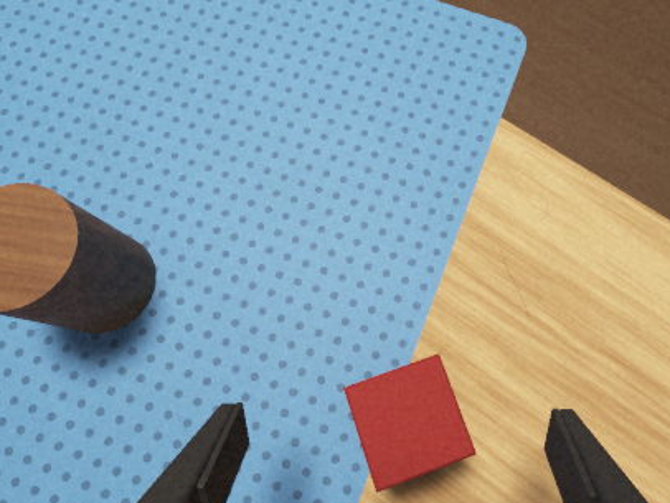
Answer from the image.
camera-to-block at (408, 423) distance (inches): 5.7
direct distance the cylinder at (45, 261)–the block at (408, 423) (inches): 5.1
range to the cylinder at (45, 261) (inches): 6.3
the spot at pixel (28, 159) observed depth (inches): 9.3
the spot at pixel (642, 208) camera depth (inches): 7.6
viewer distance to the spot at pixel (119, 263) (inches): 7.2
